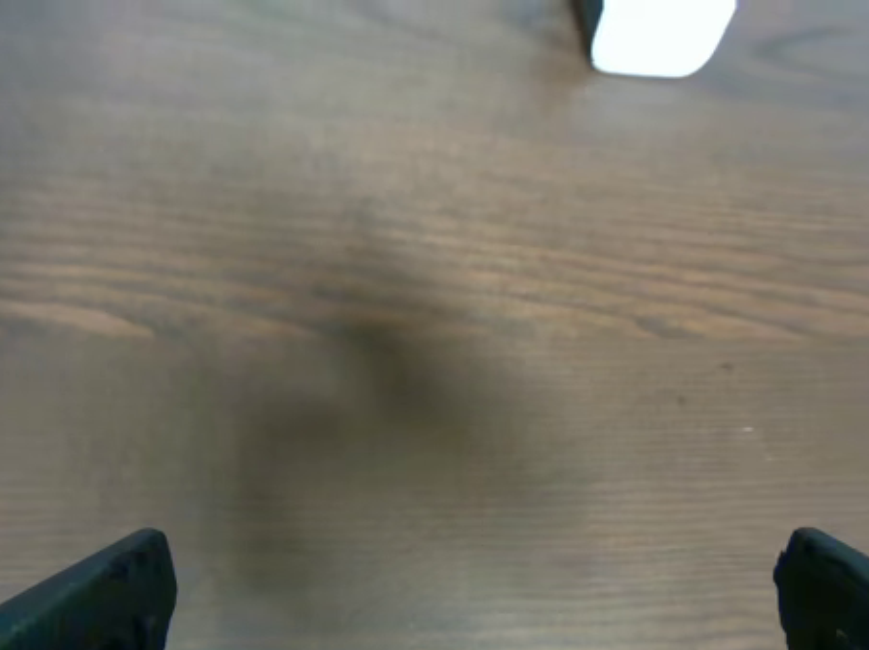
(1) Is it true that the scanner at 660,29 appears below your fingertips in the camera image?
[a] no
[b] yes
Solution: a
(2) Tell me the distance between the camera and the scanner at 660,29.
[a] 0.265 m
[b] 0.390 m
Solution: b
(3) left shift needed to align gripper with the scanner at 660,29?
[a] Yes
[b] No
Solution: b
